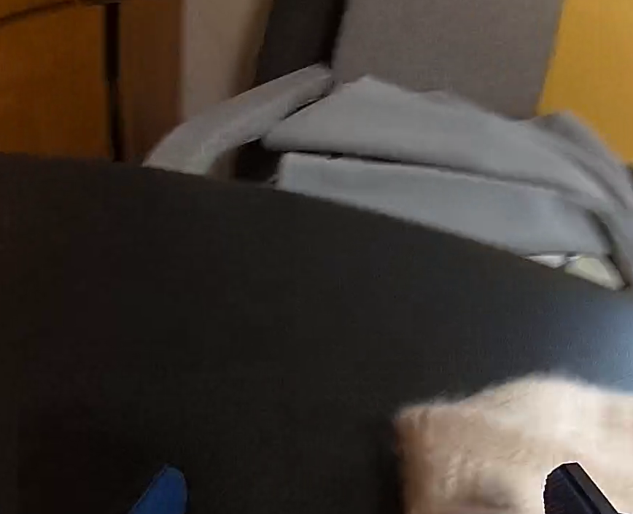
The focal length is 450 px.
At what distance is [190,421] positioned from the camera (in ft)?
0.57

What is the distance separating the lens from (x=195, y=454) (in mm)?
160

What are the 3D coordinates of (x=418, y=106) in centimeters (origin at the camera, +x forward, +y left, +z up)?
(64.0, -14.6, 23.0)

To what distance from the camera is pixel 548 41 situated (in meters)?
0.66

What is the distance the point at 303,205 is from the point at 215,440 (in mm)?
200

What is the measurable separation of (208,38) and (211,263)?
3.946 ft

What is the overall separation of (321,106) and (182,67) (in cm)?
85.1

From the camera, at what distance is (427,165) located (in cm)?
56.5

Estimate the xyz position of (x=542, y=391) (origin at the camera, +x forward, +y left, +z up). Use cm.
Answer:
(15.4, -8.8, -5.0)

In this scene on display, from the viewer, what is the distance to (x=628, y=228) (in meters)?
0.52

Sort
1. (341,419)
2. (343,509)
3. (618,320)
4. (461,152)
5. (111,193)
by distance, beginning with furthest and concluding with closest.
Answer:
(461,152)
(111,193)
(618,320)
(341,419)
(343,509)

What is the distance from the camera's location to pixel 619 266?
519mm

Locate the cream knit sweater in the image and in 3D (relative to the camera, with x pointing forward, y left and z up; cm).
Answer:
(621, 458), at (13.3, -11.9, -7.5)

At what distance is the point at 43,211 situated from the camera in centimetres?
31.5

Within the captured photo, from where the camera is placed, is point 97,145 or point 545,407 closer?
point 545,407

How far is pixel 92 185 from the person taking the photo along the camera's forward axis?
0.35m

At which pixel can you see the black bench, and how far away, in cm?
(220,335), 21.6 cm

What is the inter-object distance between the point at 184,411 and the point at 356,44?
78.2 centimetres
